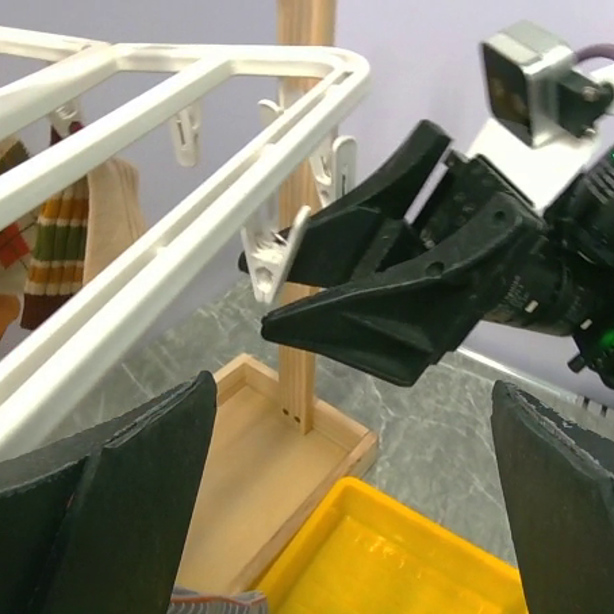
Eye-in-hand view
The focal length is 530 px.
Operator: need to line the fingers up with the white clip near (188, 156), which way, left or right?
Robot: The white clip near (188, 156) is positioned to the gripper's left.
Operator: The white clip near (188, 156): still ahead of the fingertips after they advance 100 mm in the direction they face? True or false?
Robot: true
